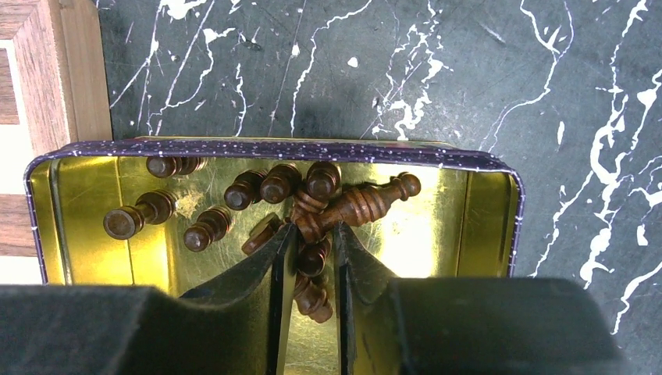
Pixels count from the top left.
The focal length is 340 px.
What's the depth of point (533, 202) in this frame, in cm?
16.6
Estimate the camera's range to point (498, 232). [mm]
125
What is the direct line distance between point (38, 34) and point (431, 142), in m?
0.169
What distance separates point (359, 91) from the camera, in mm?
157
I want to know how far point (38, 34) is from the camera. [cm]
13.2
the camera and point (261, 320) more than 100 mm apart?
no
